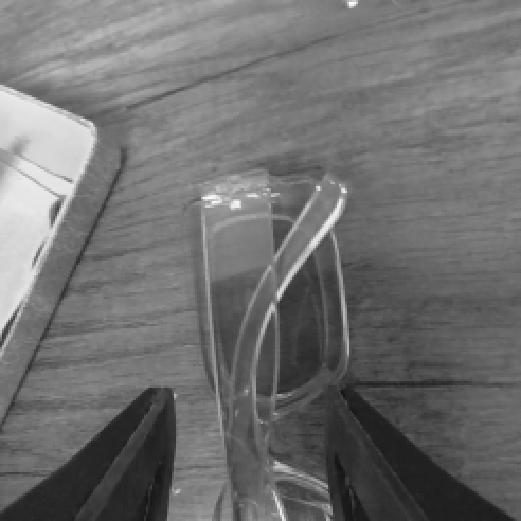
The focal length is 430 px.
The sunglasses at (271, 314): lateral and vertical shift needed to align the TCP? right: 0.6 cm, up: 0.8 cm
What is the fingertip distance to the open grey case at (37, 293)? about 8.4 cm
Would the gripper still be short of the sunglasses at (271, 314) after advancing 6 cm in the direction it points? no
